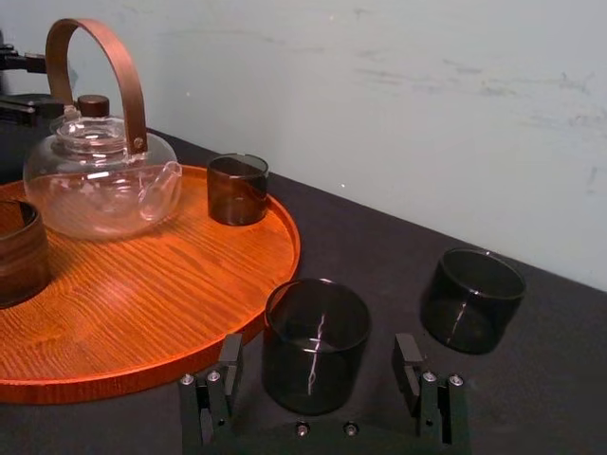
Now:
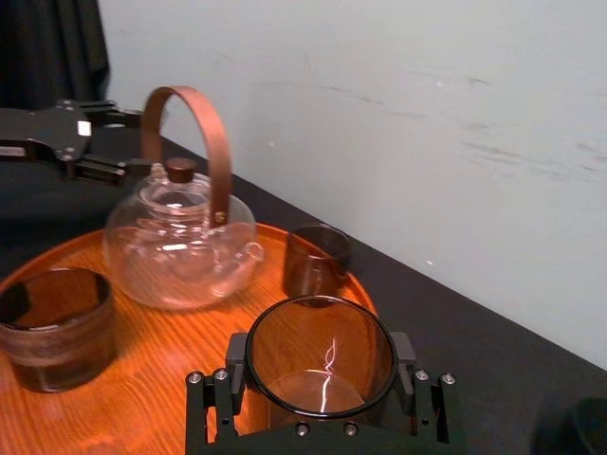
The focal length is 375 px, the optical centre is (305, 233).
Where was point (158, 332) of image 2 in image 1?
[93, 257]
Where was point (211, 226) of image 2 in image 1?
[131, 152]
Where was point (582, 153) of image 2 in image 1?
[449, 68]
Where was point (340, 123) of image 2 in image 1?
[250, 65]
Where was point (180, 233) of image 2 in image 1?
[101, 163]
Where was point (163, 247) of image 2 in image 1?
[86, 177]
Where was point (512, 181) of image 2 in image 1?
[400, 100]
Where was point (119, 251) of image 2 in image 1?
[42, 186]
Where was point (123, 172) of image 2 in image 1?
[34, 110]
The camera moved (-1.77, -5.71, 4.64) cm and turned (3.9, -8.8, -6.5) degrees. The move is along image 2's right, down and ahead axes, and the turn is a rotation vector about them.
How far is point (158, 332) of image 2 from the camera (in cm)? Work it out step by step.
Same point in image 1: (93, 257)
Lens distortion: small
Corrected for the turn = (93, 257) rotated by (-3.9, 8.8, 6.5) degrees = (160, 261)
Shift in y = 261 - 332 = -71 px
Pixels from centre = 261 - 233 = 28 px
Depth = (focal length × move down - pixels from centre × move ahead) / shift = (375 × (-5.71) - 28 × 4.64) / (-71) = (-2141.25 - 129.92) / (-71) = -2271.17 / (-71) = 32.0 cm
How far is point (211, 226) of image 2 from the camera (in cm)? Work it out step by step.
Same point in image 1: (131, 152)
Lens distortion: small
Corrected for the turn = (131, 152) rotated by (-3.9, 8.8, 6.5) degrees = (206, 167)
Shift in y = 167 - 226 = -59 px
Pixels from centre = 167 - 233 = -66 px
Depth = (focal length × move down - pixels from centre × move ahead) / shift = (375 × (-5.71) - (-66) × 4.64) / (-59) = (-2141.25 - (-306.24)) / (-59) = -1835.01 / (-59) = 31.1 cm
